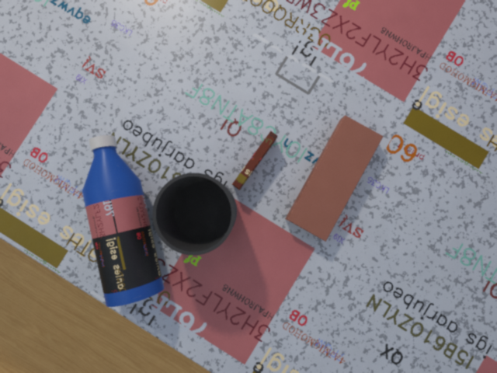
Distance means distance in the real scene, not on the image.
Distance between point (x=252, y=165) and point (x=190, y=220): 108 millimeters
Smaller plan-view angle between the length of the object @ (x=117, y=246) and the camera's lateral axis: 77°
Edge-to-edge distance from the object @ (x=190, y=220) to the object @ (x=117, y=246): 21 millimeters
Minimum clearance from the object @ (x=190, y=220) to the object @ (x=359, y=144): 62 millimeters
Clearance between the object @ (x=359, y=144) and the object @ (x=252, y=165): 60 millimeters
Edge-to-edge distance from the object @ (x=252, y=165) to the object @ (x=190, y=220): 7 millimeters
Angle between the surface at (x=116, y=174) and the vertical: 45°
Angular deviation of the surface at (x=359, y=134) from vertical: 90°
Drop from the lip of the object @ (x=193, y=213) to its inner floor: 82 millimeters
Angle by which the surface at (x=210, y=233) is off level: 0°
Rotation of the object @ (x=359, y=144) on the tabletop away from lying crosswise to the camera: 61°
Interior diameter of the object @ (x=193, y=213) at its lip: 79 millimeters
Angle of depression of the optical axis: 87°
